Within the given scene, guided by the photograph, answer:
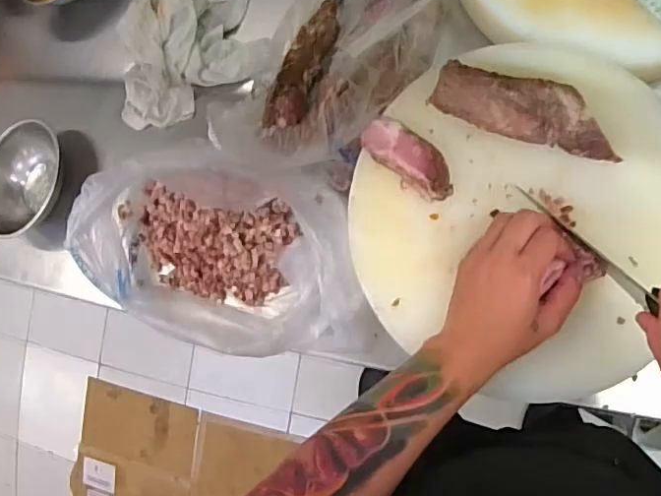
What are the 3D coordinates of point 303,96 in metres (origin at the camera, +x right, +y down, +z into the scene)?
(-0.039, -0.178, 0.714)

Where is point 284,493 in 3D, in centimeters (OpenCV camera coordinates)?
(-4.2, 17.6, 42.3)

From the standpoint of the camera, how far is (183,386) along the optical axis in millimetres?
1530

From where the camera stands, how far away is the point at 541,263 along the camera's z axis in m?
0.482

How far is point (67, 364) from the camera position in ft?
5.096

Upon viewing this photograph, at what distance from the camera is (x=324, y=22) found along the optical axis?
0.700m

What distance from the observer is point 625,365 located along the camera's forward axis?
20.59 inches

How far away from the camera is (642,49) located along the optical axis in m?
0.582

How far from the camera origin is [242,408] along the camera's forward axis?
1510mm

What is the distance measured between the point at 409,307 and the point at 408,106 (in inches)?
7.93

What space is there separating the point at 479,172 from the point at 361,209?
0.120 m

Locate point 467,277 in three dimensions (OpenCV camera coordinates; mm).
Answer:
(116, 25, 508)

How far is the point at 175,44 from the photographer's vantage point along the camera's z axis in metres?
0.757

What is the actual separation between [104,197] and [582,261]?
0.507m

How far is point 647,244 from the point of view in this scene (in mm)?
529
